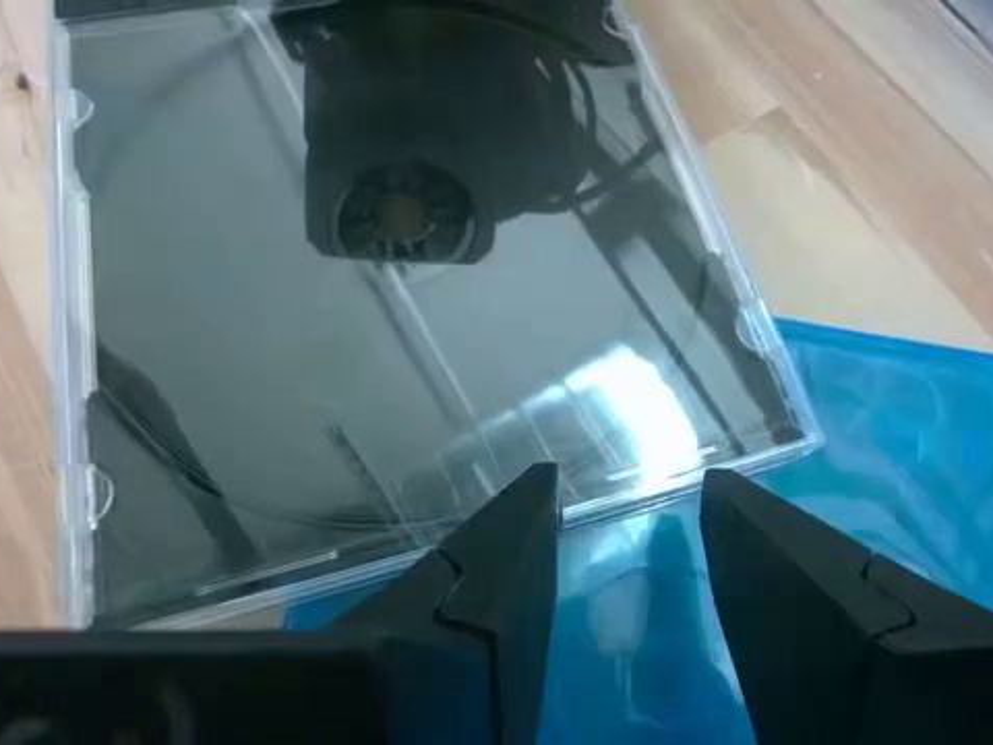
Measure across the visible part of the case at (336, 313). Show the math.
Actual span ≈ 14.9 cm
Edge pixels: (56, 313), (766, 313)
Span in the image = 766 − 56 = 710 px
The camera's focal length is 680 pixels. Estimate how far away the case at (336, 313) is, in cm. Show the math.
Distance from the camera = focal length × actual span / span in the image = 680 × 14.9 / 710 = 14.3 cm
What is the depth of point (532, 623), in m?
0.079
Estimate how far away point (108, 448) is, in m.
0.126
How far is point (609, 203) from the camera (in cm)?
15.2
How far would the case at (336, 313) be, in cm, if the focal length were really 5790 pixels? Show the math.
Distance from the camera = focal length × actual span / span in the image = 5790 × 14.9 / 710 = 121.5 cm
